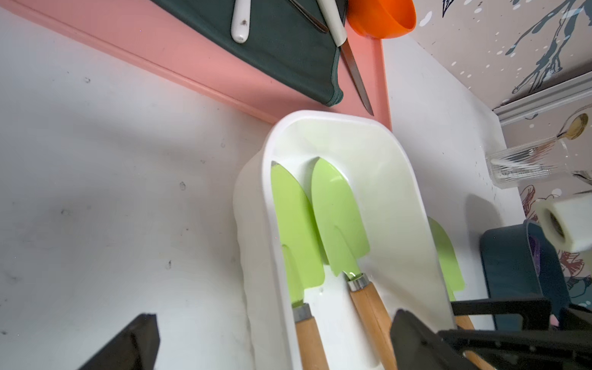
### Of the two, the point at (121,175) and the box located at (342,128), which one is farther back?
The box located at (342,128).

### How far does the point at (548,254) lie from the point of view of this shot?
About 49.9 cm.

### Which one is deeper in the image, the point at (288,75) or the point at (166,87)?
The point at (288,75).

